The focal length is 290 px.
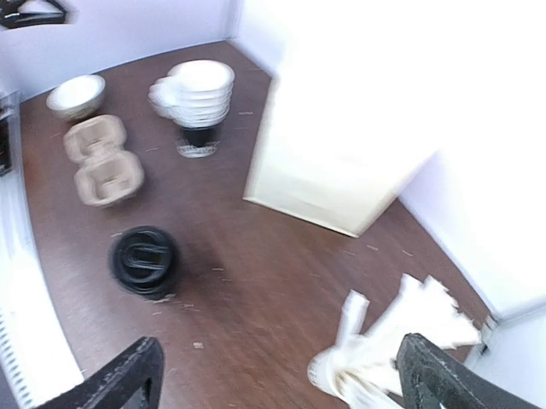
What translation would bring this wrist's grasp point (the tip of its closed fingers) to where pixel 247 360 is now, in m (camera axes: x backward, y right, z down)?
(-0.286, -0.045, 0.175)

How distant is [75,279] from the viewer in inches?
14.62

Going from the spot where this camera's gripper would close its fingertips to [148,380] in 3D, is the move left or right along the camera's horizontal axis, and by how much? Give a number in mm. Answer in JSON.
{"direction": "left", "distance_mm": 47}

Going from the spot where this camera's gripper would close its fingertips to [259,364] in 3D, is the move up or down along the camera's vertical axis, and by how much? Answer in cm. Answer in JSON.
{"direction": "down", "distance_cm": 18.2}

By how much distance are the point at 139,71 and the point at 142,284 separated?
2.068 feet

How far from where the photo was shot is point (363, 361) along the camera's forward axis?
307 millimetres

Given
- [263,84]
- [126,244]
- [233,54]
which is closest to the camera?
[126,244]

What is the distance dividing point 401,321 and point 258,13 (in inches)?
34.49

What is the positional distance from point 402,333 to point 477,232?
40.0 cm

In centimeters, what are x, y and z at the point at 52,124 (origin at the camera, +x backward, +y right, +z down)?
(-51.4, -52.1, -18.0)

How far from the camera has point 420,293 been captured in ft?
0.883

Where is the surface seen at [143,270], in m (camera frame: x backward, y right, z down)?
(-0.300, -0.152, 0.078)

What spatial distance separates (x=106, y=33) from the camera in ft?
1.967

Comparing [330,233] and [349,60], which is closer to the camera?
[349,60]

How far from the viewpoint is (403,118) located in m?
0.318

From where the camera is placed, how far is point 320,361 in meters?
0.349

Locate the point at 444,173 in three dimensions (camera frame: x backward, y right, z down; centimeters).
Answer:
(-54.8, 35.6, -6.2)

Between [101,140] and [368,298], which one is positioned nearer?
[368,298]

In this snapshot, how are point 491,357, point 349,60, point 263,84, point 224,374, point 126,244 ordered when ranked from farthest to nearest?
point 263,84 → point 491,357 → point 224,374 → point 126,244 → point 349,60

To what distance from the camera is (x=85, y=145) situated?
493 mm

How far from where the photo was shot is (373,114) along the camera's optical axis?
0.325 metres

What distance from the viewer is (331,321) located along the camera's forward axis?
0.440 metres

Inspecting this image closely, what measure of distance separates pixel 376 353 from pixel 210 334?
0.234 m

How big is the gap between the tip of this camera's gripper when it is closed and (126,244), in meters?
0.287

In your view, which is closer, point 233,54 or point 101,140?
point 101,140

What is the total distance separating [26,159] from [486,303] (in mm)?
1084

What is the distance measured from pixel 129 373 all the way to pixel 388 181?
1.316 ft
